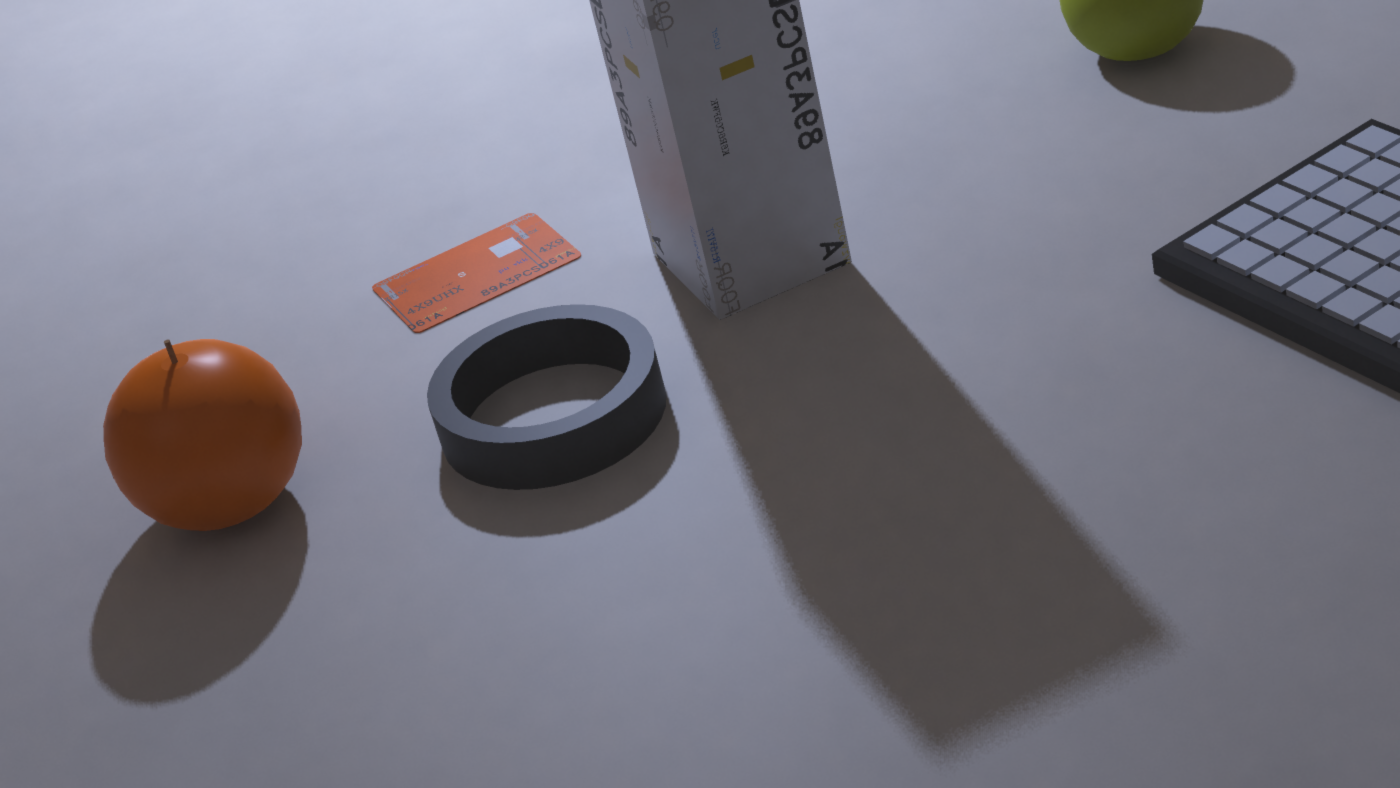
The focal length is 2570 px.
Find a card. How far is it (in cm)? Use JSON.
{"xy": [475, 272], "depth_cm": 117.9}
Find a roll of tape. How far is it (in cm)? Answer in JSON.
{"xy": [560, 439], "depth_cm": 102.1}
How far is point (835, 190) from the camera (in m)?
1.100
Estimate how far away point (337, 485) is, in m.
1.064
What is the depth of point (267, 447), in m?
1.023
